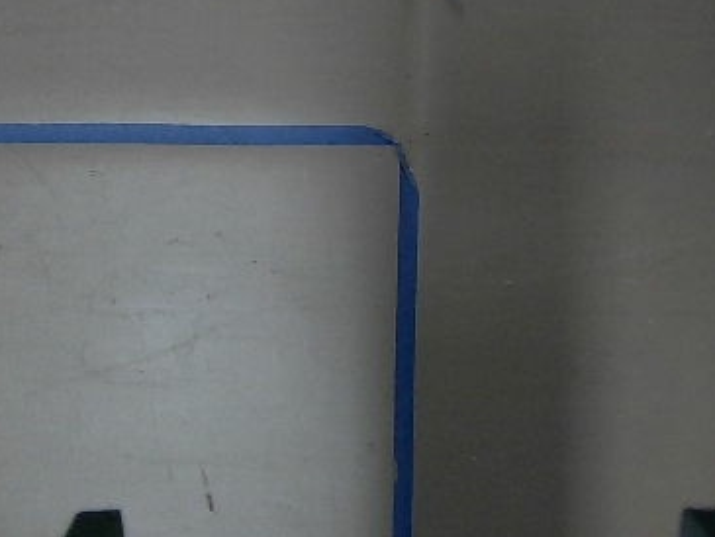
The point at <179, 63> — depth? (in cm)
roughly 44.5 centimeters

Say how far the point at <243, 6> is from the point at <351, 24>. (in cm)
roughly 5.4 centimeters

Can you tell how far the point at <243, 6> is from the camera? (in cm)
roughly 43.9 centimeters

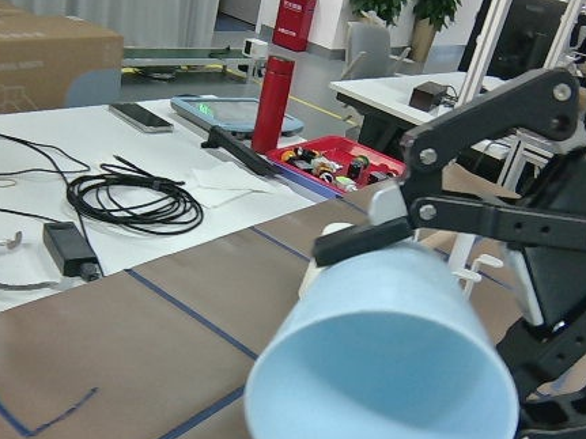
The point at <309, 231> — depth? (in cm)
roughly 100.0 centimeters

Say how far the point at <118, 140> is from the point at <545, 215>. (in cm)
roughly 122.8 centimeters

Can you tell how far the point at <118, 140> is from the camera? (in cm)
roughly 134.8 centimeters

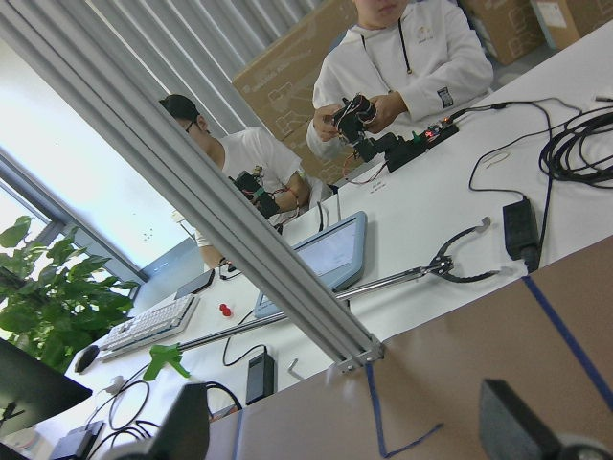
The point at <420, 286> — depth? (in cm)
roughly 78.3 centimeters

Say how far the point at <553, 239> is from the point at <118, 119>. (in cm)
roughly 62.3 centimeters

Can you tell how far the point at <252, 416> is from the camera? (in cm)
roughly 69.8 centimeters

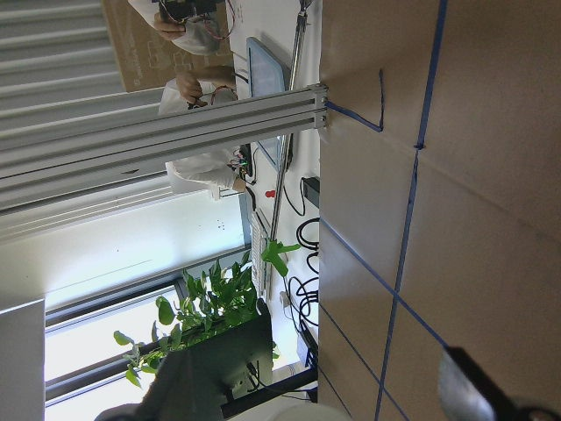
The point at <279, 133> — depth? (in cm)
roughly 64.3 centimeters

Say how far the point at <347, 39> is from the point at <348, 46>. (in cm)
roughly 0.9 centimeters

Can you tell how far the point at <347, 39> is from the camera? (in cm)
roughly 56.8 centimeters

